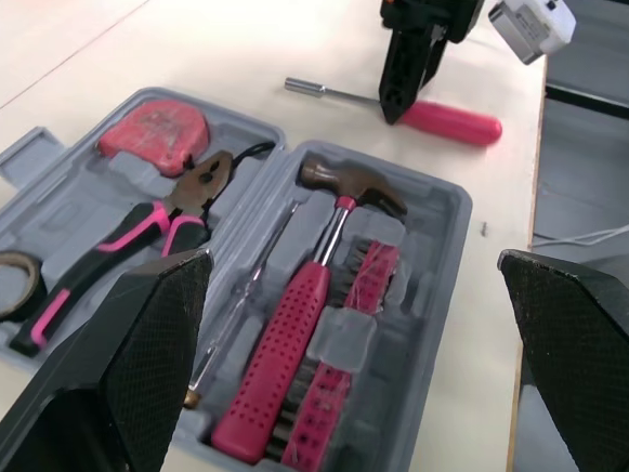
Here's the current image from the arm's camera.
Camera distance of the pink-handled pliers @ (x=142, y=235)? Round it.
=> Looks like 24 centimetres.
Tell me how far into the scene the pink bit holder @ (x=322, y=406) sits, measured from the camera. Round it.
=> Roughly 19 centimetres from the viewpoint.
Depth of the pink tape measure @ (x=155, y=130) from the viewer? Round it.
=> Roughly 28 centimetres from the viewpoint.
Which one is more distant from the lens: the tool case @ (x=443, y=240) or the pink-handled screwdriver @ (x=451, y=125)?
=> My answer is the pink-handled screwdriver.
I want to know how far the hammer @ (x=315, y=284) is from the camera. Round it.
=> Around 23 centimetres.
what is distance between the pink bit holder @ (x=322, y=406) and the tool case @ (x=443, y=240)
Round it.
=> Estimated: 12 centimetres.
